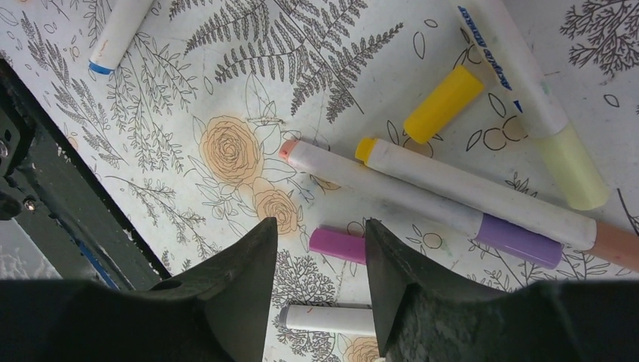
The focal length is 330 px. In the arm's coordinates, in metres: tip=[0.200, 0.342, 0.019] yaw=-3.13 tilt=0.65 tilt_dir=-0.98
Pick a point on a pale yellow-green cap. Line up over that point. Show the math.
Pale yellow-green cap: at (564, 154)
Going straight down, the gripper lands at: (333, 208)
Gap right in the picture ≈ 0.087 m
Gap up in the picture ≈ 0.039 m
Picture right, in the arm's axes = (cos(yaw), sin(yaw)) = (cos(-3.13), sin(-3.13)) = (-1.000, -0.012)
Picture up, in the arm's axes = (-sin(yaw), cos(yaw)) = (0.012, -1.000)
Move = gap right × picture right + gap up × picture up = 0.087 × (-1.000, -0.012) + 0.039 × (0.012, -1.000) = (-0.087, -0.040) m
Target = tip + move = (0.200, 0.342) + (-0.087, -0.040) = (0.113, 0.302) m
Distance to move = √((-0.087)² + (-0.040)²) = 0.096 m
Lined up before moving (within 0.02 m)? 0.096 ≥ 0.02, so no
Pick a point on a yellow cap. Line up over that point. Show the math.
Yellow cap: at (460, 88)
Going straight down, the gripper lands at: (333, 208)
Gap right in the picture ≈ 0.052 m
Gap up in the picture ≈ 0.059 m
Picture right, in the arm's axes = (cos(yaw), sin(yaw)) = (cos(-3.13), sin(-3.13)) = (-1.000, -0.012)
Picture up, in the arm's axes = (-sin(yaw), cos(yaw)) = (0.012, -1.000)
Move = gap right × picture right + gap up × picture up = 0.052 × (-1.000, -0.012) + 0.059 × (0.012, -1.000) = (-0.051, -0.060) m
Target = tip + move = (0.200, 0.342) + (-0.051, -0.060) = (0.149, 0.282) m
Distance to move = √((-0.051)² + (-0.060)²) = 0.079 m
Lined up before moving (within 0.02 m)? 0.079 ≥ 0.02, so no
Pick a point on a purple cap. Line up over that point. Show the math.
Purple cap: at (502, 235)
Going straight down, the gripper lands at: (333, 208)
Gap right in the picture ≈ 0.074 m
Gap up in the picture ≈ 0.005 m, ignoring height (the point only appears below the landing spot because of the viewpoint)
Picture right, in the arm's axes = (cos(yaw), sin(yaw)) = (cos(-3.13), sin(-3.13)) = (-1.000, -0.012)
Picture up, in the arm's axes = (-sin(yaw), cos(yaw)) = (0.012, -1.000)
Move = gap right × picture right + gap up × picture up = 0.074 × (-1.000, -0.012) + 0.005 × (0.012, -1.000) = (-0.074, -0.006) m
Target = tip + move = (0.200, 0.342) + (-0.074, -0.006) = (0.126, 0.336) m
Distance to move = √((-0.074)² + (-0.006)²) = 0.074 m
Lined up before moving (within 0.02 m)? 0.074 ≥ 0.02, so no
